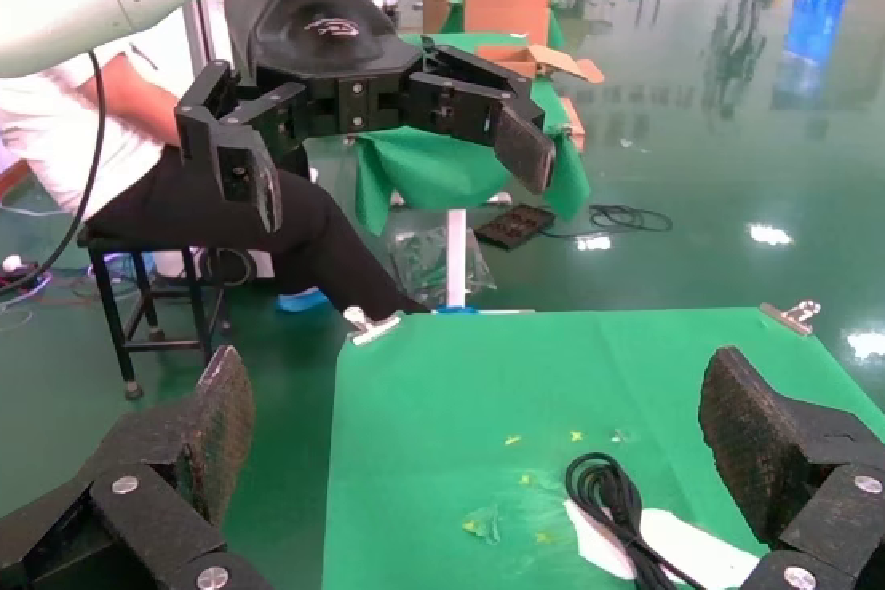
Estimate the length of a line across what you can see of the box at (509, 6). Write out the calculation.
Real span ≈ 31.5 cm
Edge pixels: (465, 6), (548, 6)
Span in pixels = 548 - 465 = 83 px
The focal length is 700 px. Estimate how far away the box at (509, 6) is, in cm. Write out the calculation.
Distance from the camera = focal length × real span / span in pixels = 700 × 31.5 / 83 = 265.7 cm
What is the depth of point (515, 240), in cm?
246.3
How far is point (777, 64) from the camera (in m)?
4.035
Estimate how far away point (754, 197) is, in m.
2.711
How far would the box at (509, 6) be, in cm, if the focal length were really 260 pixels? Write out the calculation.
Distance from the camera = focal length × real span / span in pixels = 260 × 31.5 / 83 = 98.7 cm
